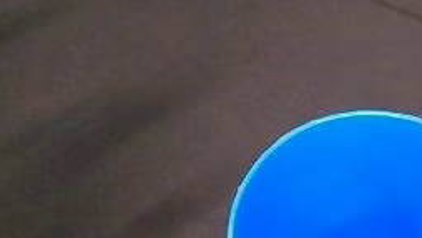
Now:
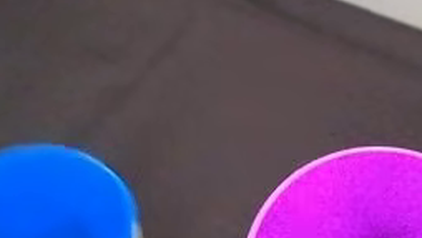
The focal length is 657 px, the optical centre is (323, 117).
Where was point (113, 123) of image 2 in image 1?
hidden
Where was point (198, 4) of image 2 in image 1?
out of view
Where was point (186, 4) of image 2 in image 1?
out of view
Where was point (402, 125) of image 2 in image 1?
out of view
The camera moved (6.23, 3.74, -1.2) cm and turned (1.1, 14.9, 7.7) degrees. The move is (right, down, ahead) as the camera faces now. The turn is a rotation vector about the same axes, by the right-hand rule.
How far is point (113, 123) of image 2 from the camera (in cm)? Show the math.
Same point in image 1: hidden, so can't triangulate
Depth by eye ≈ 34.4 cm
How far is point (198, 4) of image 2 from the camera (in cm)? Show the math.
Same point in image 1: out of view, so can't triangulate
Depth by eye ≈ 41.9 cm
